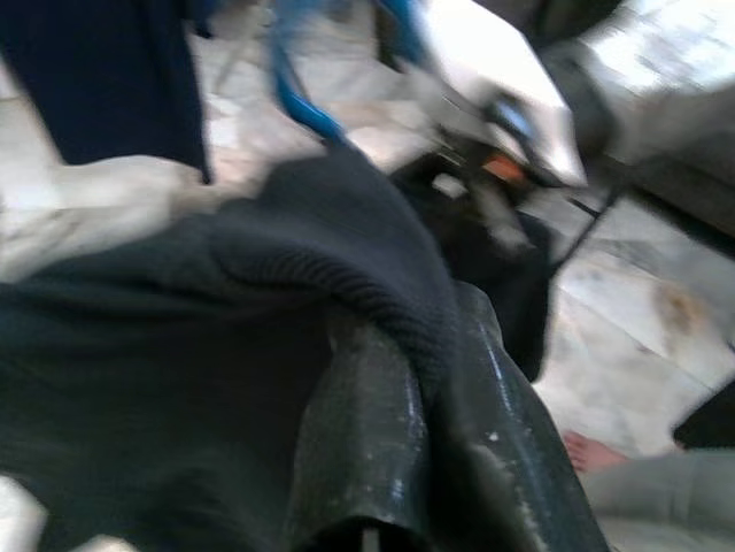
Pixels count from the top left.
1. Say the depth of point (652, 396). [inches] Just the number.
39.2
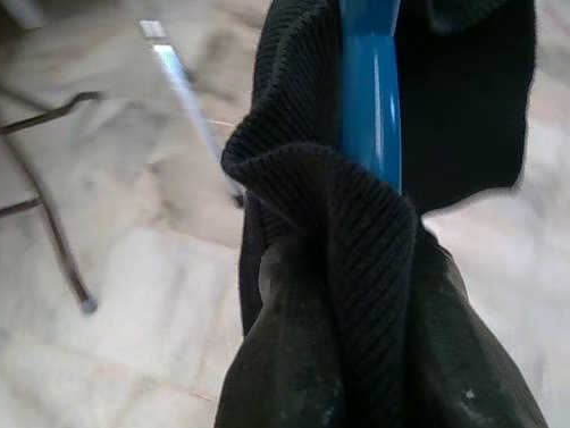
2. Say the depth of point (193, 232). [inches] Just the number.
38.3
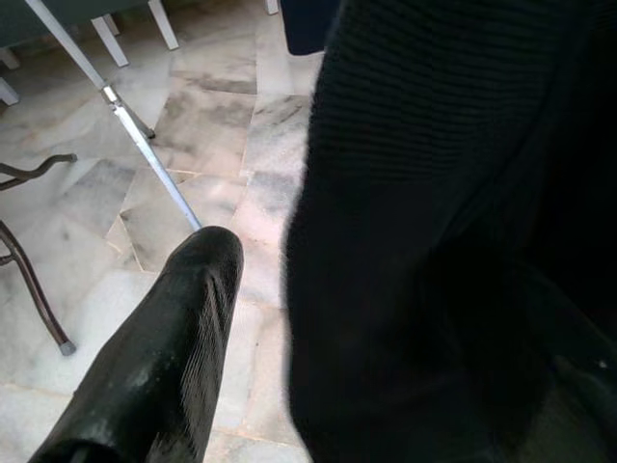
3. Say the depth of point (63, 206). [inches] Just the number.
40.6
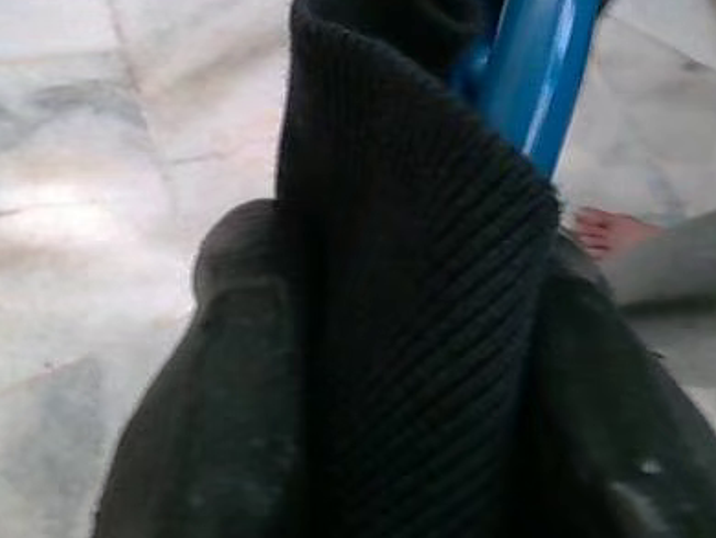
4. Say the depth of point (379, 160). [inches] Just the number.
2.5
